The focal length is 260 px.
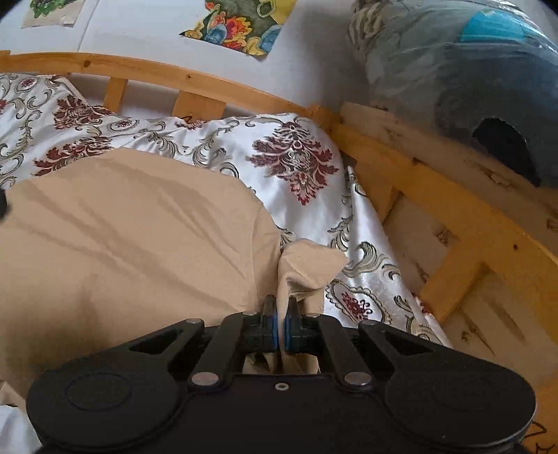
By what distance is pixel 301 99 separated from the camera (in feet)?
2.086

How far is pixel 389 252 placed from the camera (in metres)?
0.313

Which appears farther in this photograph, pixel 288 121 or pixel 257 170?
pixel 288 121

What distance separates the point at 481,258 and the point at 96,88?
2.703ft

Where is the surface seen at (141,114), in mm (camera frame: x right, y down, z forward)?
(-351, -314, 527)

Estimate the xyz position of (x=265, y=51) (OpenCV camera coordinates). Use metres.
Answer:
(-0.045, -0.489, 0.545)

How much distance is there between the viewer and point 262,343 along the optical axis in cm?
9.2

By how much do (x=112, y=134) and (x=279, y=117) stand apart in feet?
1.144

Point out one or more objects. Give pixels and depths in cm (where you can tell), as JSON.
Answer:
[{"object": "tan garment", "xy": [122, 238]}, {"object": "wooden bed rail", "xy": [435, 195], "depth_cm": 29.8}]

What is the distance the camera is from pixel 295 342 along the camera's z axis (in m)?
0.092

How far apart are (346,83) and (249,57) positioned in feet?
0.908

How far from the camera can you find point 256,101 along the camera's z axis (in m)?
0.556

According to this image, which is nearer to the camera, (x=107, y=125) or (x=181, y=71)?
(x=107, y=125)

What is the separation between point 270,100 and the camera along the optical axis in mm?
562

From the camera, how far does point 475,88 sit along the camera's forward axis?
0.649 feet

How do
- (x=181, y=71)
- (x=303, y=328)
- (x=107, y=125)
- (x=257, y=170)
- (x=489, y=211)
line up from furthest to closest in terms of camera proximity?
1. (x=181, y=71)
2. (x=107, y=125)
3. (x=257, y=170)
4. (x=489, y=211)
5. (x=303, y=328)

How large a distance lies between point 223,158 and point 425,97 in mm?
321

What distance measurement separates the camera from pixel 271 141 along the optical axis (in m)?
0.427
